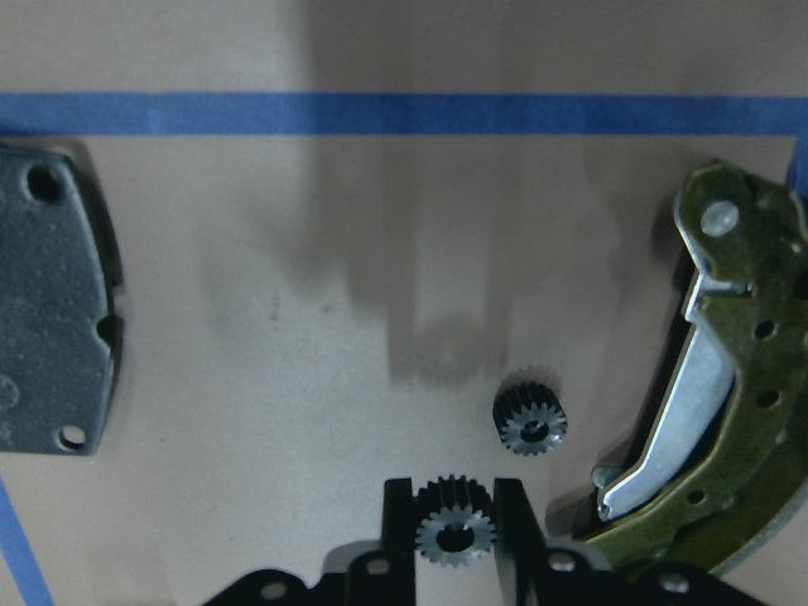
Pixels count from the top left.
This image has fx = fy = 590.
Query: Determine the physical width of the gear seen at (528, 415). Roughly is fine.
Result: 21 millimeters
